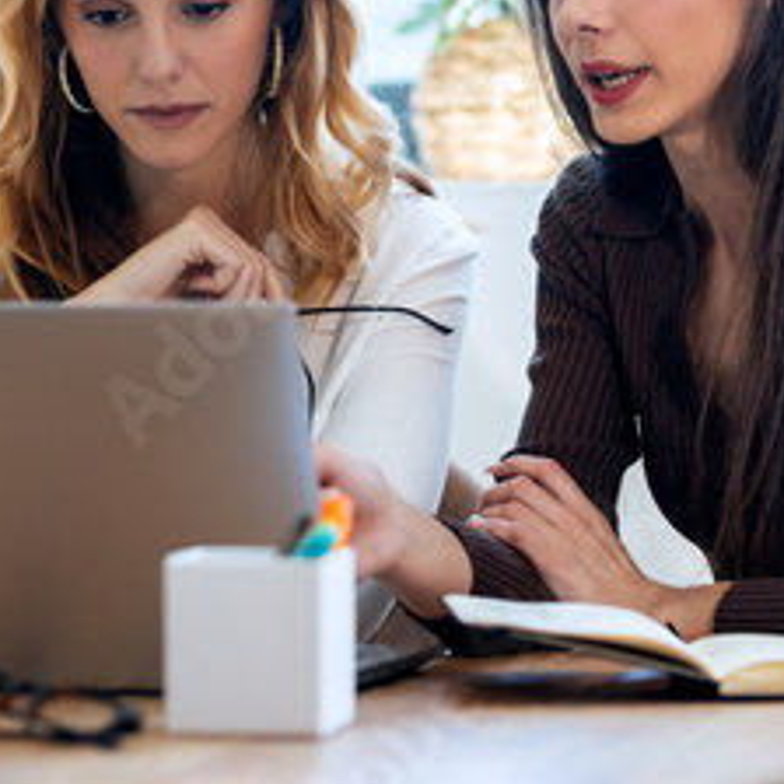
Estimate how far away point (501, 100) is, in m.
2.889
